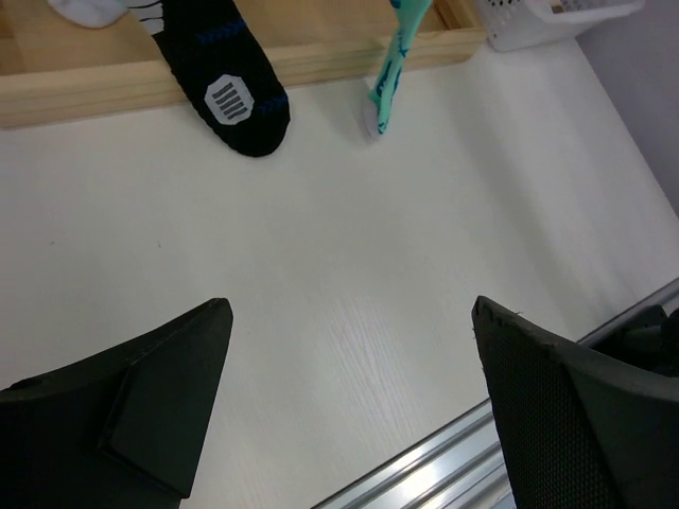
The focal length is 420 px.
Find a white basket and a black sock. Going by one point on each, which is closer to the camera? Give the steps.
White basket: at (517, 23), depth ≈ 56.7 cm
Black sock: at (220, 66), depth ≈ 38.5 cm
Compare the depths: 38.5 < 56.7
Closer to the camera: black sock
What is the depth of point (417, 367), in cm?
43.7
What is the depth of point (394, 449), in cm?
40.3
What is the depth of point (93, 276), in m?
0.360
